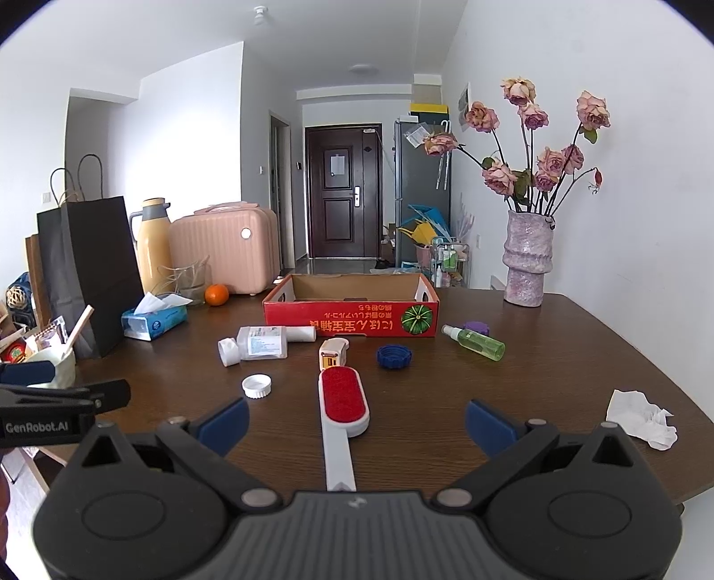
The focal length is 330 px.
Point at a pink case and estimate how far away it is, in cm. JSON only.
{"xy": [239, 232], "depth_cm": 81.4}
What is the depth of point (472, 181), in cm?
220.2
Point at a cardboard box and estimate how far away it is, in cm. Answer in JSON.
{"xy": [370, 304], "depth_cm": 60.1}
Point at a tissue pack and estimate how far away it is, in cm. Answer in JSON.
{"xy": [145, 327], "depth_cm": 60.3}
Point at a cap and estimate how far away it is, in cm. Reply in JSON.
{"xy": [256, 385], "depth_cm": 44.9}
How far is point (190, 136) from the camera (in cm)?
263.5
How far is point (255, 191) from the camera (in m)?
3.182
